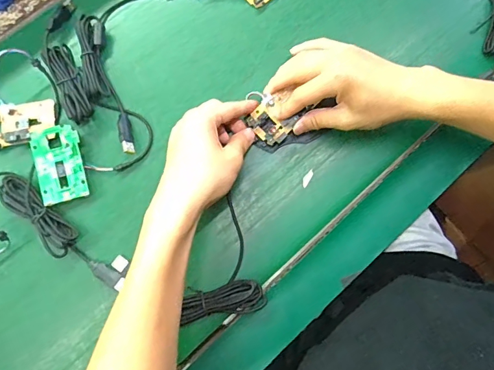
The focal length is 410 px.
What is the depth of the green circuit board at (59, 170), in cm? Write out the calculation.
Edge pixels: (52, 126), (68, 201)
Physical size ≈ 8.0 cm
Size in pixels = √((68 − 52)² + (201 − 126)²) = 77 px
Depth = focal length × physical size / size in pixels = 410 × 8.0 / 77 = 42.6 cm
